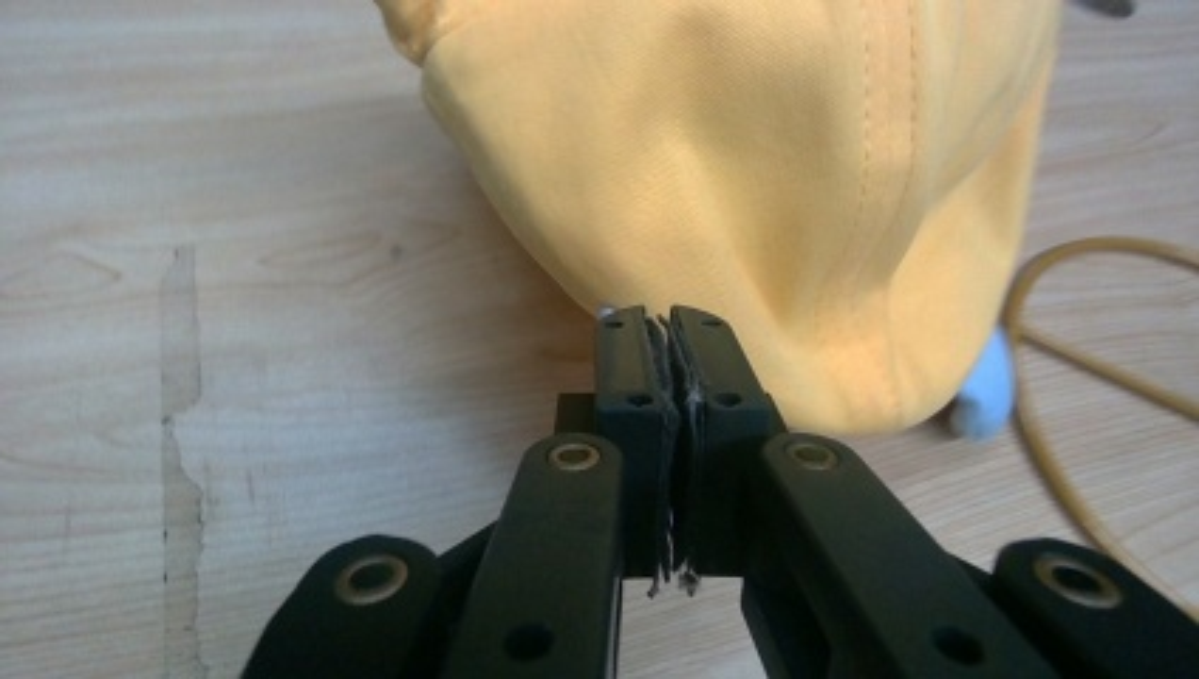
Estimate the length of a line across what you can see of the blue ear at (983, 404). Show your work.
Real span ≈ 3.0 cm
Endpoints: (966, 436), (1011, 357)
Apparent span = √((1011 - 966)² + (436 - 357)²) = 91 px
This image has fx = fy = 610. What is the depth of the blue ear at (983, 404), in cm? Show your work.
Distance = focal length × real span / apparent span = 610 × 3.0 / 91 = 20.1 cm
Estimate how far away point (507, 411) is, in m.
0.18
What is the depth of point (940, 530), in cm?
17.9
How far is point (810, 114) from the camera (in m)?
0.13
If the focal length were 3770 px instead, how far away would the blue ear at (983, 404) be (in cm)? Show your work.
Distance = focal length × real span / apparent span = 3770 × 3.0 / 91 = 124.3 cm
